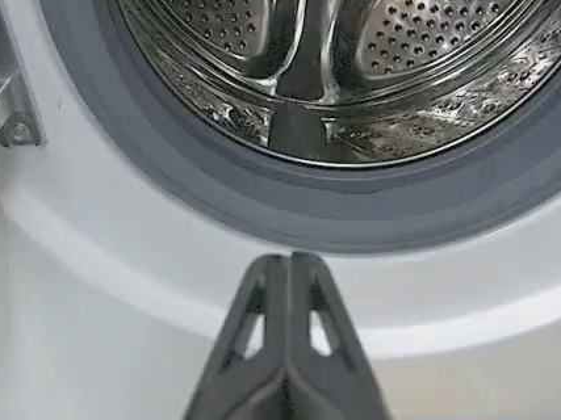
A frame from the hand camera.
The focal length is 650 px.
Give me the depth of pixel (245, 135). Around 475 millimetres
I need to know: is pixel (15, 25) nearer the camera than pixel (229, 55) is? (yes/no) Yes
Of pixel (468, 416) and pixel (118, 168), which sits deeper in the scene? Pixel (468, 416)
depth of pixel (114, 406) Around 504 millimetres
Camera-to-pixel (476, 122) range? Around 440 millimetres
need distance pixel (118, 168) to pixel (476, 122) Around 239 millimetres
